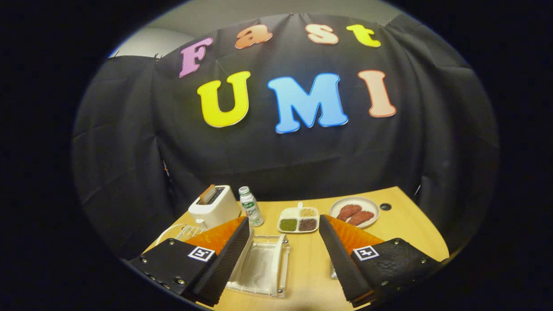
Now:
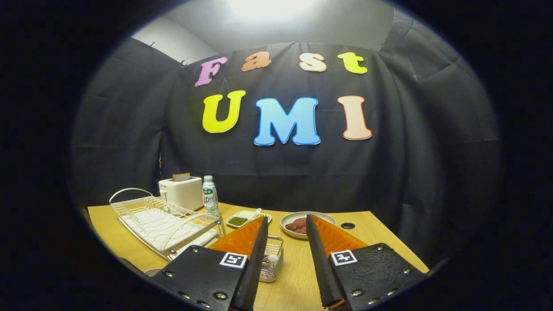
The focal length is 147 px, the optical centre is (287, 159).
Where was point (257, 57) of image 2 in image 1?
[251, 32]
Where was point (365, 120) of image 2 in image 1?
[388, 96]
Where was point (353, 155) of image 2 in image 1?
[380, 132]
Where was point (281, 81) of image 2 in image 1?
[291, 56]
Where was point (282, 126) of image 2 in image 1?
[305, 109]
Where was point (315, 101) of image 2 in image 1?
[336, 77]
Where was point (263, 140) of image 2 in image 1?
[287, 127]
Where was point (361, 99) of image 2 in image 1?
[382, 74]
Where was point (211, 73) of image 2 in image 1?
[197, 58]
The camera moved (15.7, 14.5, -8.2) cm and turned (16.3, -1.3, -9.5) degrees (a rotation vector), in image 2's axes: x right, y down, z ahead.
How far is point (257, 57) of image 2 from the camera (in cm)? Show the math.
Same point in image 1: (251, 32)
Lens distortion: too large to triangulate
Depth ≈ 83.0 cm
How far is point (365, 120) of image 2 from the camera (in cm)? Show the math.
Same point in image 1: (388, 96)
Lens distortion: too large to triangulate
Depth ≈ 74.9 cm
